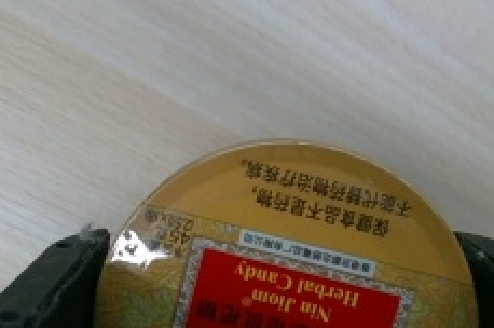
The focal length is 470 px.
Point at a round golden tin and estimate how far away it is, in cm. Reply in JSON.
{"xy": [285, 326], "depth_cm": 7.4}
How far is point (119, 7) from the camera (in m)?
0.121
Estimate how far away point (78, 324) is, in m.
0.077
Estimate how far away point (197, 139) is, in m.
0.125
